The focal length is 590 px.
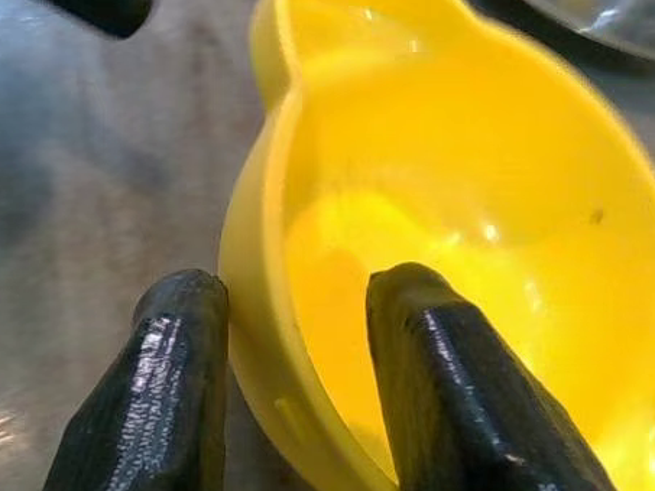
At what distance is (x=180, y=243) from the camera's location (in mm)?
145

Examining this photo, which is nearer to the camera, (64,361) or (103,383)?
(103,383)

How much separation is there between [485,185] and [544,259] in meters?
0.029

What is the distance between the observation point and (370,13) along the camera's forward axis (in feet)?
0.467

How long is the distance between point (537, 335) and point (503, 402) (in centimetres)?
12.6

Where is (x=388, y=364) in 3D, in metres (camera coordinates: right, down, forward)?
(0.009, 0.018, 0.090)

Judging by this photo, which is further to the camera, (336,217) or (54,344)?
(336,217)

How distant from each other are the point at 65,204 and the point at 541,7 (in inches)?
9.29

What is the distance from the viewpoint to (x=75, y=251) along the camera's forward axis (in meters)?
0.135

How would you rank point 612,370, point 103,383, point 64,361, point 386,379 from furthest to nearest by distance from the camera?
point 612,370 → point 64,361 → point 386,379 → point 103,383

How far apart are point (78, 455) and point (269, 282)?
1.47 inches

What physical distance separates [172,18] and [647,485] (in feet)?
0.636

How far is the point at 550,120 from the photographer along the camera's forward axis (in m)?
0.168

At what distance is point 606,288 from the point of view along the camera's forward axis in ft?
0.573

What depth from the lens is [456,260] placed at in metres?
0.188

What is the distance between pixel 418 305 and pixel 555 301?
0.116 m

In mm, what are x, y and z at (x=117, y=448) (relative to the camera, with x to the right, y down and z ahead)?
(-22, 21, 58)

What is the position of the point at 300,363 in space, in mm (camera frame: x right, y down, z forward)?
(-4, 17, 84)

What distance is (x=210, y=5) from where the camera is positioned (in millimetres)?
209

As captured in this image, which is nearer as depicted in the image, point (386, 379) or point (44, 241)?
point (386, 379)

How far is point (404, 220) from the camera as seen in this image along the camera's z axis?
178mm

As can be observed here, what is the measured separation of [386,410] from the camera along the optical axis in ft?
0.313

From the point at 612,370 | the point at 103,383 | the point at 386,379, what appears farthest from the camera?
the point at 612,370
